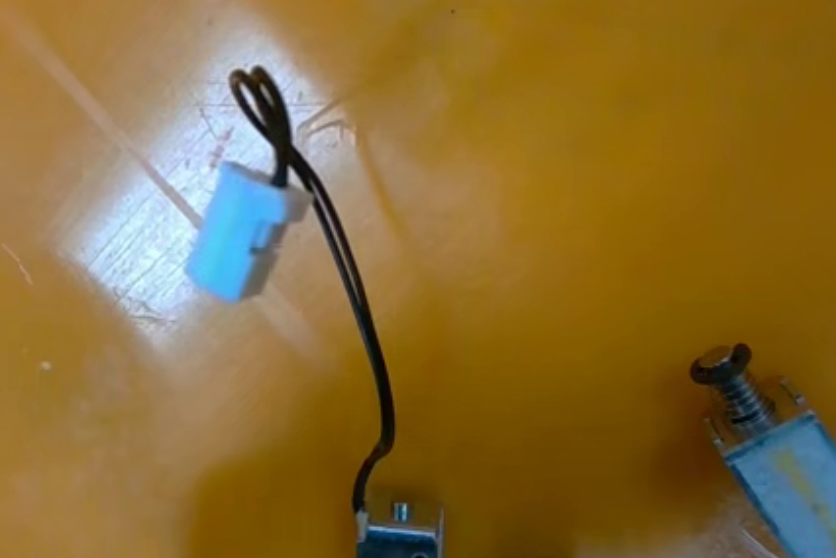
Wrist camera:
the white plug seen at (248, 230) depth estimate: 9.9 cm.
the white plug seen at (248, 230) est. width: 1.0 cm.
